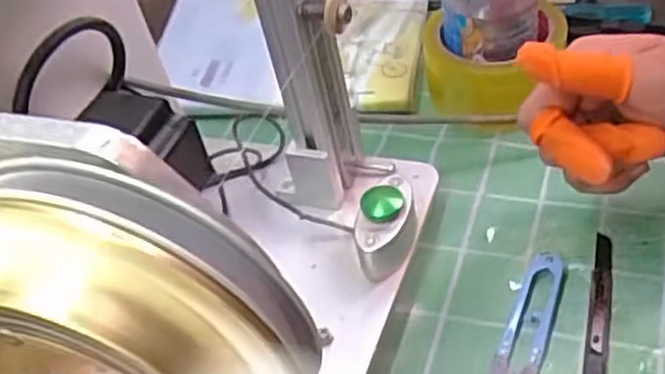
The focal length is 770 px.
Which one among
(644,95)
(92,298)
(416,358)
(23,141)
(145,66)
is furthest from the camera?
(145,66)

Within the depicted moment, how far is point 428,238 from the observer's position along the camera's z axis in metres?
0.454

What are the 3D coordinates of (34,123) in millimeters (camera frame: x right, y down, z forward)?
(-84, -18, 235)

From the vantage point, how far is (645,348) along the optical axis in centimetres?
37.2

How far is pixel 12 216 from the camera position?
8.44 inches

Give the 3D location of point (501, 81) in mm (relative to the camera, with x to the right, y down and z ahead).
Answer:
(110, -68, 491)

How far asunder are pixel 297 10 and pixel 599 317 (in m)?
0.220

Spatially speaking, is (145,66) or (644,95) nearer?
(644,95)

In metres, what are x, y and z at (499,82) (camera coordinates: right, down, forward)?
(0.109, -0.068, 0.492)

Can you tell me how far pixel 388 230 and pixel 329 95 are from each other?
81mm

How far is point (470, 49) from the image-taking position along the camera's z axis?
0.498 m

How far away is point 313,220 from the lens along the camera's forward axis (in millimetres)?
444

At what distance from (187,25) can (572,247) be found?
0.363 m

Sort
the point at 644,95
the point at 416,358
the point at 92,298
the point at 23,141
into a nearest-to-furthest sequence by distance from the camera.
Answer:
the point at 92,298, the point at 23,141, the point at 644,95, the point at 416,358

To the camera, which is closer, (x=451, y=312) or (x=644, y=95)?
(x=644, y=95)

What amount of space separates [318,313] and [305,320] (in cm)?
17.1

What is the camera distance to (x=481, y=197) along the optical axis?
0.464 meters

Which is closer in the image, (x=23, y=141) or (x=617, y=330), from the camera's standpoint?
(x=23, y=141)

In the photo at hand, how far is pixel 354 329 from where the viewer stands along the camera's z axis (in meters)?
0.394

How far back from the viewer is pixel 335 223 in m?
0.447

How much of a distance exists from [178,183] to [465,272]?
0.766 ft

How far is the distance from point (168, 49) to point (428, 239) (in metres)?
0.290

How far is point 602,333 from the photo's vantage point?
1.249 feet
